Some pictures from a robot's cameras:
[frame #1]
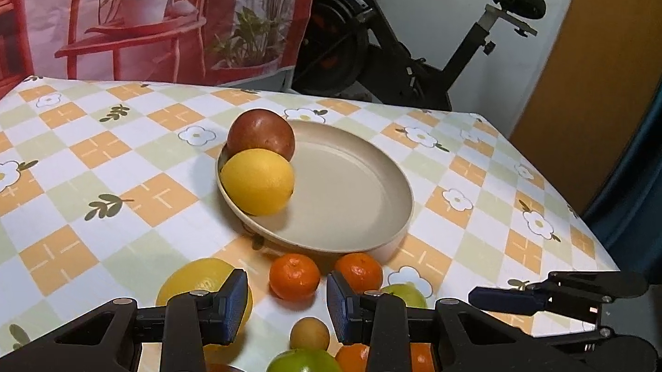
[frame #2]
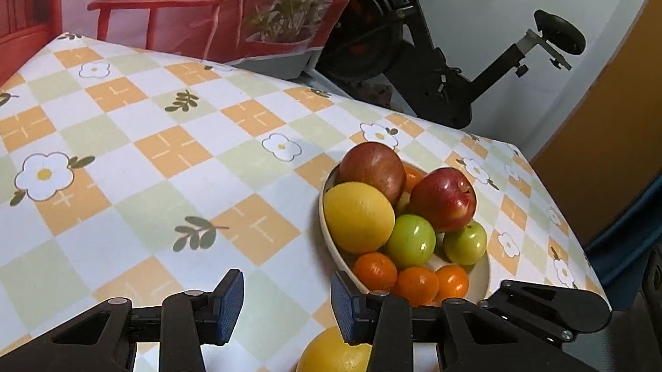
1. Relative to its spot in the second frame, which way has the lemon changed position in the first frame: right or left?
left
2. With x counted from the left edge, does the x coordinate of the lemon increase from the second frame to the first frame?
no
